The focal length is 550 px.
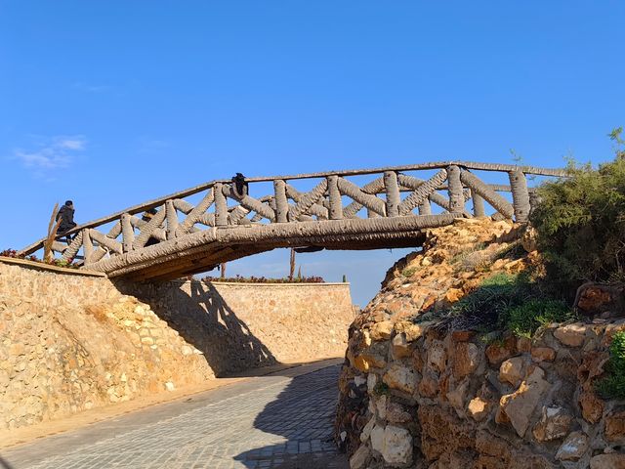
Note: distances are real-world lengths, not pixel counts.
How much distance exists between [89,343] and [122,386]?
145cm

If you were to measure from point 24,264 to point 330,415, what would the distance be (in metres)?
8.62

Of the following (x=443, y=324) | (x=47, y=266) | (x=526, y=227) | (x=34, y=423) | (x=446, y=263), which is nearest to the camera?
(x=443, y=324)

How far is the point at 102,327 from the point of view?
15102mm

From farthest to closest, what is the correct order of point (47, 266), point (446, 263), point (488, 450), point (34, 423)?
1. point (47, 266)
2. point (34, 423)
3. point (446, 263)
4. point (488, 450)

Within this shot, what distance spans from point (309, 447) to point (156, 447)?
253cm

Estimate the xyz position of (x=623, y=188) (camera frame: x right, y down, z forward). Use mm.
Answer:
(2464, -367, 4363)

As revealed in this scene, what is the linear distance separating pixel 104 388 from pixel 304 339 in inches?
492

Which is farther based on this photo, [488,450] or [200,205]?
[200,205]

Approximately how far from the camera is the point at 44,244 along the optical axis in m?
16.8

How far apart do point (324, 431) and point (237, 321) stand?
14.2 meters

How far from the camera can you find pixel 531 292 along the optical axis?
509 centimetres

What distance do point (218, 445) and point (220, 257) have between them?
7700mm

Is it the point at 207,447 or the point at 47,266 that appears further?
the point at 47,266

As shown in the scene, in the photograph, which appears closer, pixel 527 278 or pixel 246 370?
pixel 527 278

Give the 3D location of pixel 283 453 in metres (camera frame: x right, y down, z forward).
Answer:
(-0.38, 2.88, 7.24)

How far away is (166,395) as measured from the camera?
590 inches

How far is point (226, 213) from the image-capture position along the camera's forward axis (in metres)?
14.1

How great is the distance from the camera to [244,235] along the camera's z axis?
13.6 meters

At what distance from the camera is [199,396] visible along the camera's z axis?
1398 cm

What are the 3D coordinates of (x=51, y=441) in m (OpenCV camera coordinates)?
(-4.66, 3.69, 9.83)

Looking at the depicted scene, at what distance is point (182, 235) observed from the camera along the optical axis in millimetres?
14516

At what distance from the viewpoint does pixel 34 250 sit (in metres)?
17.0
